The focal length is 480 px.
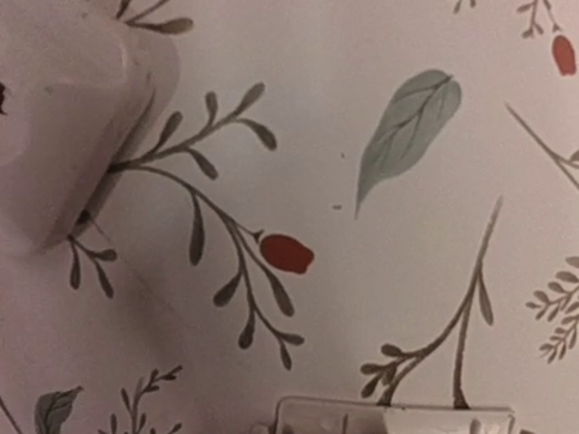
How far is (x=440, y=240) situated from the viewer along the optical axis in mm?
92

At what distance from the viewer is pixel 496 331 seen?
0.311 feet

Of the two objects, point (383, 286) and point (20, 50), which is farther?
point (383, 286)

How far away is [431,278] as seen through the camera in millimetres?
93

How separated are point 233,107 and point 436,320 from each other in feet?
0.194

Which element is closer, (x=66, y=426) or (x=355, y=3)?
(x=355, y=3)

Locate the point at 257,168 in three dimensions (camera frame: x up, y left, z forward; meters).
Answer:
(0.009, 0.006, 0.091)

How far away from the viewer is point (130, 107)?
8.1cm

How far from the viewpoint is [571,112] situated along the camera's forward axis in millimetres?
85

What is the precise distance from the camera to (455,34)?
0.084 m

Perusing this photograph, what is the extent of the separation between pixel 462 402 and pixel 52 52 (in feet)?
0.355

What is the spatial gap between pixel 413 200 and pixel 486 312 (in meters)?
0.029

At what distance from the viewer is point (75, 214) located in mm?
88

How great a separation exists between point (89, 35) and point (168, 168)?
1.19 inches

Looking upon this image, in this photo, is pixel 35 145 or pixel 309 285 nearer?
pixel 35 145

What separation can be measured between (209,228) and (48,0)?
5.3cm

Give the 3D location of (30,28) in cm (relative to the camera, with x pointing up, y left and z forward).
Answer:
(3.1, 4.5, 7.0)

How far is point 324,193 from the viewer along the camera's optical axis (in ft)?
0.301

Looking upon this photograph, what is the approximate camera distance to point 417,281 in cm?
9.4

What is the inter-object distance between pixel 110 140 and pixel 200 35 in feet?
0.086

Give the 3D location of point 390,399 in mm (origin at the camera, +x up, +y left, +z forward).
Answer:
(-40, -22, 99)
